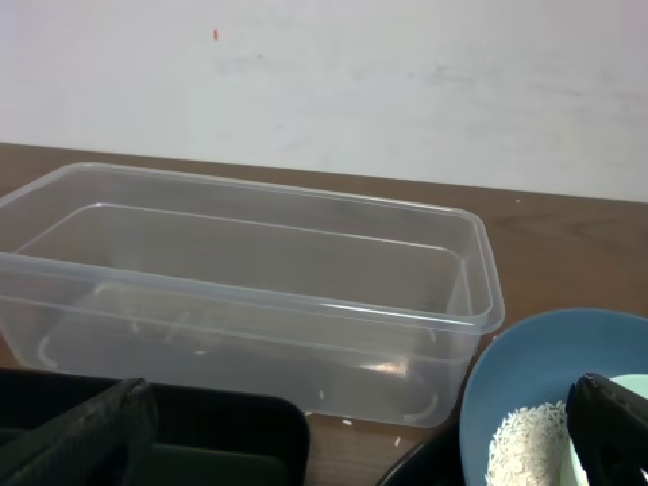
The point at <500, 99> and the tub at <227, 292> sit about 45.9 centimetres from each other.
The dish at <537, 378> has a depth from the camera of 25.9 centimetres.
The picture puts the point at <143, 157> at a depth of 63.6 centimetres.
